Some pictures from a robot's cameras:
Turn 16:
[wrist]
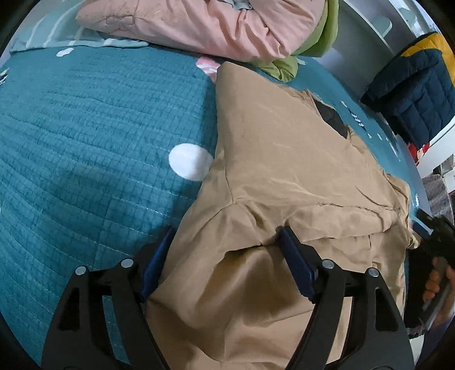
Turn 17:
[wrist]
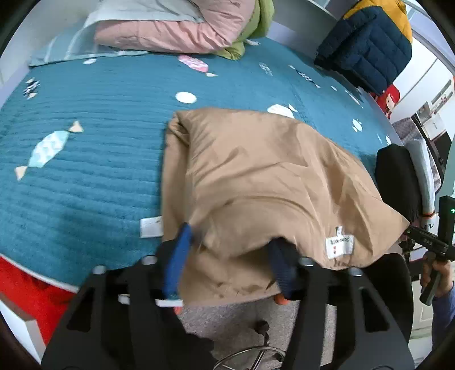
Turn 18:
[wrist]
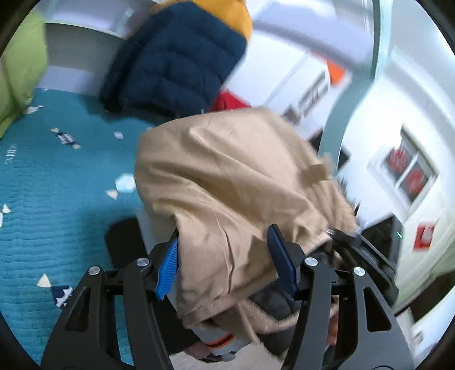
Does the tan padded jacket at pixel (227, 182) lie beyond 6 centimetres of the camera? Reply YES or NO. YES.
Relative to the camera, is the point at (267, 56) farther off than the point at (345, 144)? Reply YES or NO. NO.
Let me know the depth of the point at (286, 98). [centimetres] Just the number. 167.7
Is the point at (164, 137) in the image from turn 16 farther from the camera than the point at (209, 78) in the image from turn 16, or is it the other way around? point at (209, 78) in the image from turn 16
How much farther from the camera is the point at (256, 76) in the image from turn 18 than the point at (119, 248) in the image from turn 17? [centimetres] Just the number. 121.9
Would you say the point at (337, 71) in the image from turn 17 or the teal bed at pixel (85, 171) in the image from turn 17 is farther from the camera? point at (337, 71) in the image from turn 17
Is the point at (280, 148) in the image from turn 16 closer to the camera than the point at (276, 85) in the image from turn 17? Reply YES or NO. YES.
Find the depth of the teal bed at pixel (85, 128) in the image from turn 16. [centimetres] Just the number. 11.8
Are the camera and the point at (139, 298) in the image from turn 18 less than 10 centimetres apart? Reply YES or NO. YES.
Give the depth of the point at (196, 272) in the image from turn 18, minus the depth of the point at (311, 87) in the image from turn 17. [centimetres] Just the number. -47.6
